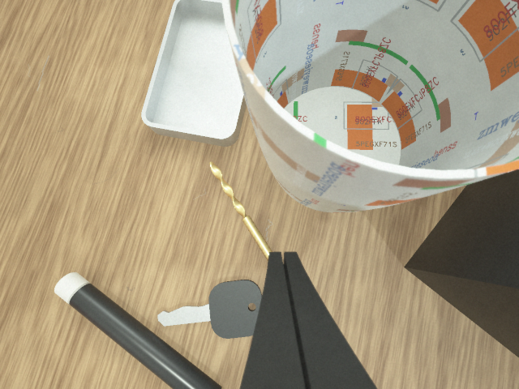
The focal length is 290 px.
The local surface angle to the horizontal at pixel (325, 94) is 0 degrees.
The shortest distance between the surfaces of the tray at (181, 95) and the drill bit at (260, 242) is 1 cm.
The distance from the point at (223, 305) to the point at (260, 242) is 4 cm.
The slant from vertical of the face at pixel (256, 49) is 2 degrees.
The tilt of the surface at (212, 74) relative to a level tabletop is 0 degrees.
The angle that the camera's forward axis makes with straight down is 11 degrees.
